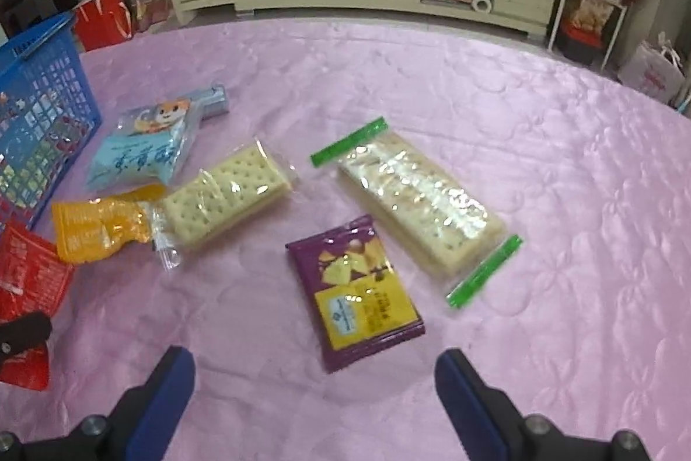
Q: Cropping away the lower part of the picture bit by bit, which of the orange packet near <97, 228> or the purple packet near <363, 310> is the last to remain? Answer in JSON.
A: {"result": "the orange packet"}
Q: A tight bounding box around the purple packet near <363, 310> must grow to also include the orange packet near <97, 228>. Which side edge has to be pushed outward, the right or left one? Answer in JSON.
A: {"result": "left"}
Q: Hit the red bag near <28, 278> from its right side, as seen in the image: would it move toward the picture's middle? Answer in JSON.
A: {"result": "no"}
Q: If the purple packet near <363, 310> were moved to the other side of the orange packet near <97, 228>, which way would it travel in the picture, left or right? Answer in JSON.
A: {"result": "left"}
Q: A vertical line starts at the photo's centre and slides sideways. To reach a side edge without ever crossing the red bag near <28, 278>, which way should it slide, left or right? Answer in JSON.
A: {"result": "right"}
